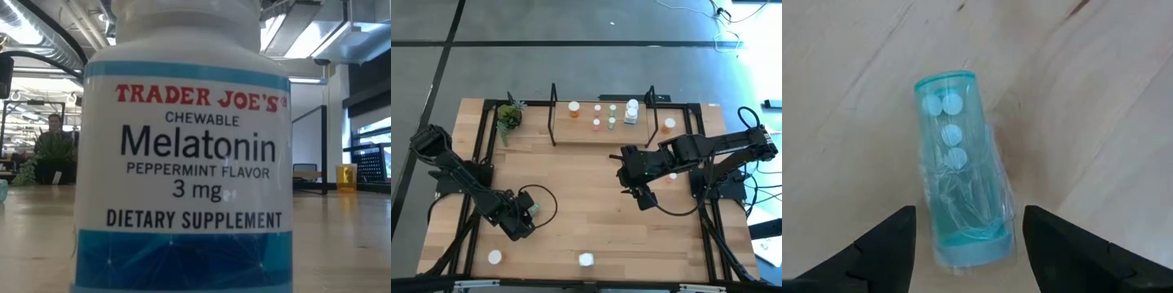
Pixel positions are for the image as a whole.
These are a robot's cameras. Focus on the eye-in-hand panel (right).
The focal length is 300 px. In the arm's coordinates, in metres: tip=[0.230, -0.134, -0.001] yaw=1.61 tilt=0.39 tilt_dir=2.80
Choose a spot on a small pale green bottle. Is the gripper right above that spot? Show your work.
Small pale green bottle: at (959, 166)
Where the gripper would land: (968, 221)
Error right in the image ≈ -0.002 m
Error up in the image ≈ 0.020 m
Image right, in the arm's axes = (cos(yaw), sin(yaw)) = (cos(1.61), sin(1.61)) = (-0.039, 0.999)
Image up, in the arm's axes = (-sin(yaw), cos(yaw)) = (-0.999, -0.039)
Move = error right × image right + error up × image up = -0.002 × (-0.039, 0.999) + 0.020 × (-0.999, -0.039) = (-0.020, -0.003) m
Target = tip + move = (0.230, -0.134) + (-0.020, -0.003) = (0.210, -0.137) m
Length of the move = √((-0.020)² + (-0.003)²) = 0.02022 m
Lined up (within 0.02 m)? 0.02022 ≥ 0.02, so no
